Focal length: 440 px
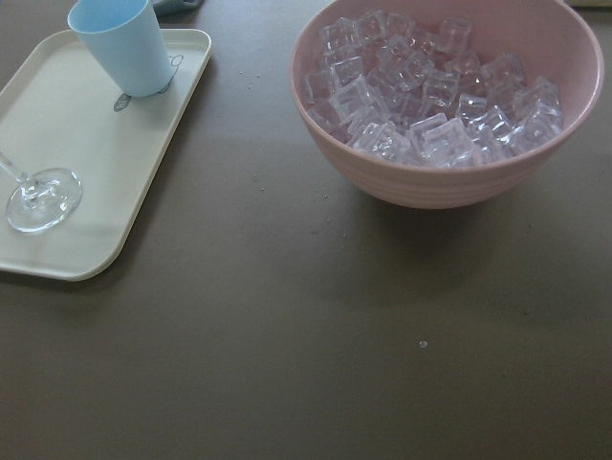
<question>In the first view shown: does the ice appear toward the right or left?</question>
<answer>right</answer>
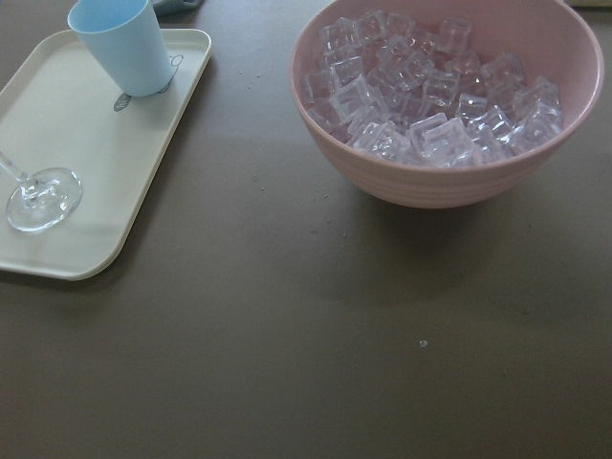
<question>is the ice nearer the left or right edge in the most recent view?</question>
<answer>right</answer>
